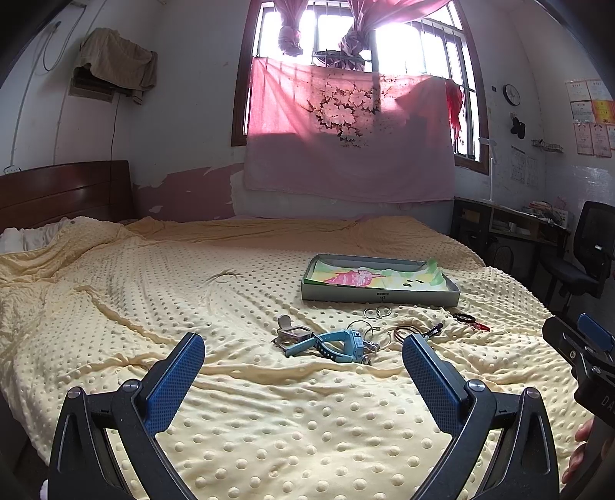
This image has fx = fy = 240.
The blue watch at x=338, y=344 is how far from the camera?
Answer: about 14.0 inches
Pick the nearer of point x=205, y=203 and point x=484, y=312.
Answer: point x=484, y=312
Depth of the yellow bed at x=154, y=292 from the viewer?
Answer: about 17.5 inches
